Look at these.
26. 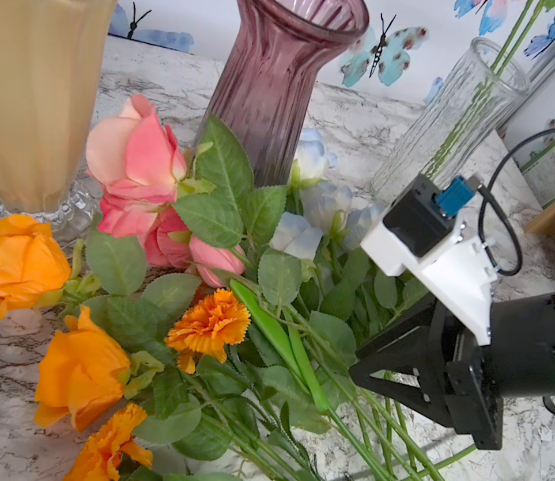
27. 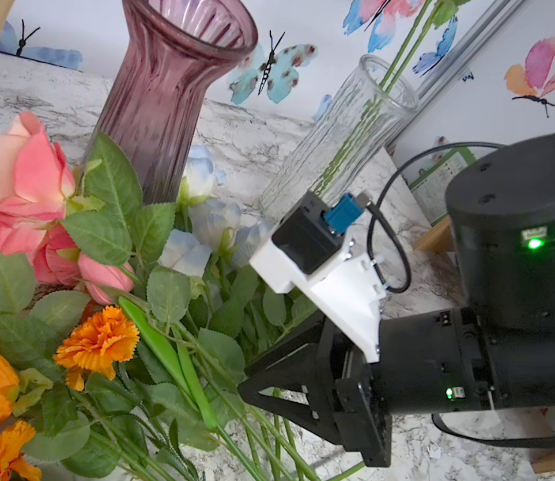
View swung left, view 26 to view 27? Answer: no
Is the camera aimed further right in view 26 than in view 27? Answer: no
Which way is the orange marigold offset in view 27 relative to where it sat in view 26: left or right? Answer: left
